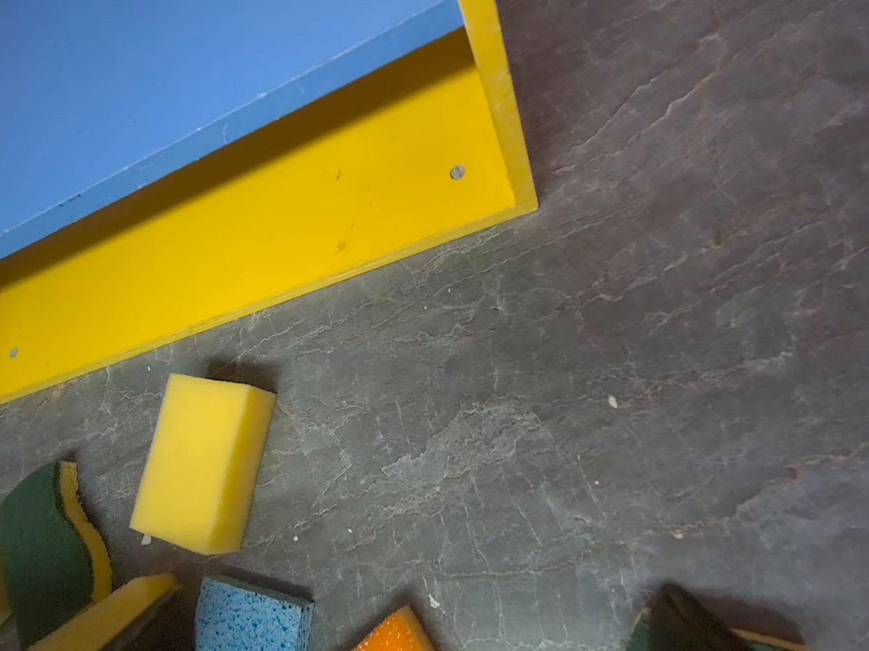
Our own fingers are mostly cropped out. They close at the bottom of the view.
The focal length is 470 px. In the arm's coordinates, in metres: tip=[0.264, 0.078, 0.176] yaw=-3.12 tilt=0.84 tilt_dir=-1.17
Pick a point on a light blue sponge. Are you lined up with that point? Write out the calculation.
Light blue sponge: at (253, 627)
Where the gripper would land if lowered vertically: (540, 556)
Error right in the picture ≈ -0.165 m
Error up in the picture ≈ -0.042 m
Picture right, in the arm's axes = (cos(yaw), sin(yaw)) = (cos(-3.12), sin(-3.12)) = (-1.000, -0.022)
Picture up, in the arm's axes = (-sin(yaw), cos(yaw)) = (0.022, -1.000)
Move = error right × picture right + error up × picture up = -0.165 × (-1.000, -0.022) + (-0.042) × (0.022, -1.000) = (0.164, 0.046) m
Goal = tip + move = (0.264, 0.078) + (0.164, 0.046) = (0.428, 0.124) m
Length of the move = √(0.164² + 0.046²) = 0.170 m
Lined up (within 0.02 m)? 0.170 ≥ 0.02, so no
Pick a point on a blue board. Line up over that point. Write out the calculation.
Blue board: at (114, 60)
Where the gripper would land if lowered vertically: (540, 556)
Error right in the picture ≈ -0.165 m
Error up in the picture ≈ 0.215 m
Picture right, in the arm's axes = (cos(yaw), sin(yaw)) = (cos(-3.12), sin(-3.12)) = (-1.000, -0.022)
Picture up, in the arm's axes = (-sin(yaw), cos(yaw)) = (0.022, -1.000)
Move = error right × picture right + error up × picture up = -0.165 × (-1.000, -0.022) + 0.215 × (0.022, -1.000) = (0.170, -0.211) m
Goal = tip + move = (0.264, 0.078) + (0.170, -0.211) = (0.434, -0.133) m
Length of the move = √(0.170² + (-0.211)²) = 0.271 m
Lined up already (within 0.02 m)? 0.271 ≥ 0.02, so no
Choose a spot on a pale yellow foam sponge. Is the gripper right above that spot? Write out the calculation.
Pale yellow foam sponge: at (198, 482)
Where the gripper would land if lowered vertically: (540, 556)
Error right in the picture ≈ -0.202 m
Error up in the picture ≈ 0.034 m
Picture right, in the arm's axes = (cos(yaw), sin(yaw)) = (cos(-3.12), sin(-3.12)) = (-1.000, -0.022)
Picture up, in the arm's axes = (-sin(yaw), cos(yaw)) = (0.022, -1.000)
Move = error right × picture right + error up × picture up = -0.202 × (-1.000, -0.022) + 0.034 × (0.022, -1.000) = (0.203, -0.030) m
Goal = tip + move = (0.264, 0.078) + (0.203, -0.030) = (0.467, 0.048) m
Length of the move = √(0.203² + (-0.030)²) = 0.205 m
Lined up (within 0.02 m)? 0.205 ≥ 0.02, so no
